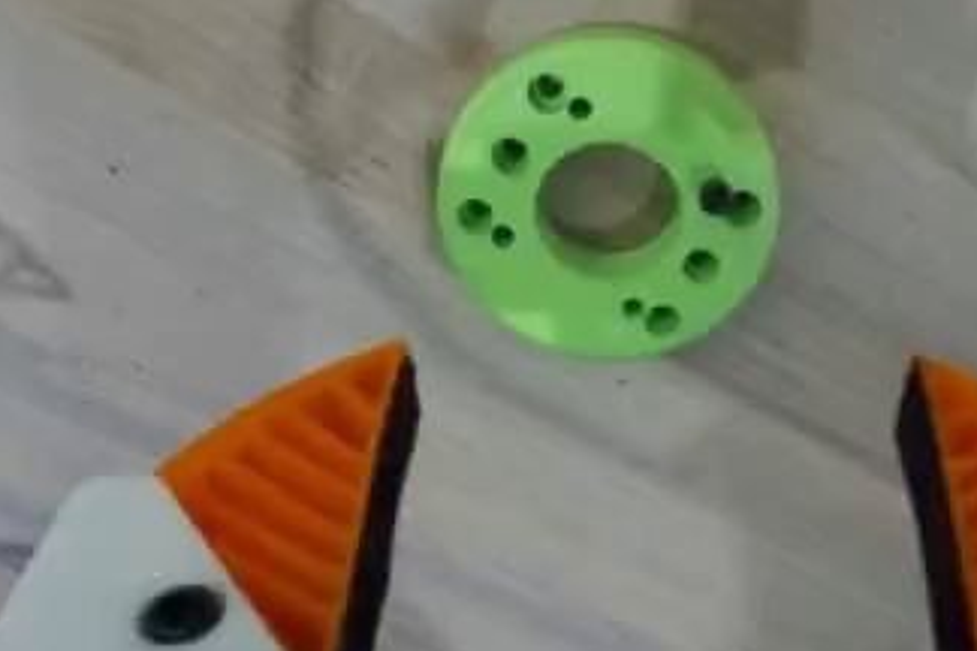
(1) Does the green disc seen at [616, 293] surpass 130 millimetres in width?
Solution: No.
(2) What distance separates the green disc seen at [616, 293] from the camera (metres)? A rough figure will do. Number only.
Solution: 0.29
